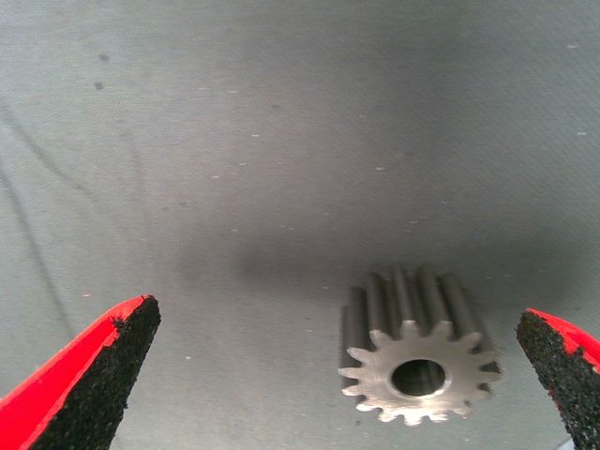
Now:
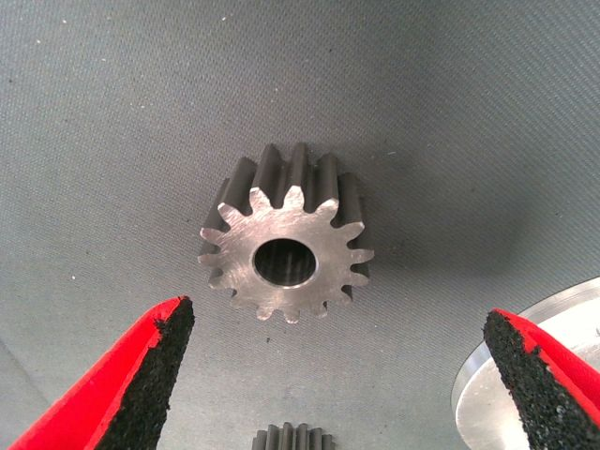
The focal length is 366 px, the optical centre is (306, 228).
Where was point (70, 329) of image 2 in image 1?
[171, 401]
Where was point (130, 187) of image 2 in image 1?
[262, 289]
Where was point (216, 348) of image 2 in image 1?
[305, 426]
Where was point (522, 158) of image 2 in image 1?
out of view
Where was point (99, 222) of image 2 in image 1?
[226, 314]
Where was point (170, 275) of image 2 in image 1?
[278, 361]
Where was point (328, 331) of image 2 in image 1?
hidden
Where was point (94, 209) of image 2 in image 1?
[224, 304]
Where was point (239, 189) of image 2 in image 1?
[382, 310]
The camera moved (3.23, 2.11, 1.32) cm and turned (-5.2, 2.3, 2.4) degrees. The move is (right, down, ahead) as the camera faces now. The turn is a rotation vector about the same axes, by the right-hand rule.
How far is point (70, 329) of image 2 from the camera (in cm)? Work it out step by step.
In image 1: (171, 401)
Lens distortion: small
Without the rotation = (171, 401) rotated by (5.2, -2.3, -2.4) degrees = (166, 370)
Disparity in x = 166 - 70 = 96 px
Pixels from centre = 166 - 306 = -140 px
Depth = (focal length × move right - pixels from centre × move ahead) / disparity = (366 × 3.23 - (-140) × 1.32) / 96 = (1182.18 - (-184.8)) / 96 = 1366.98 / 96 = 14.2 cm
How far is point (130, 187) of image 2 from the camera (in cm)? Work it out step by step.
In image 1: (262, 289)
Lens distortion: small
Without the rotation = (262, 289) rotated by (5.2, -2.3, -2.4) degrees = (249, 258)
Disparity in x = 249 - 130 = 119 px
Pixels from centre = 249 - 306 = -57 px
Depth = (focal length × move right - pixels from centre × move ahead) / disparity = (366 × 3.23 - (-57) × 1.32) / 119 = (1182.18 - (-75.24)) / 119 = 1257.42 / 119 = 10.6 cm
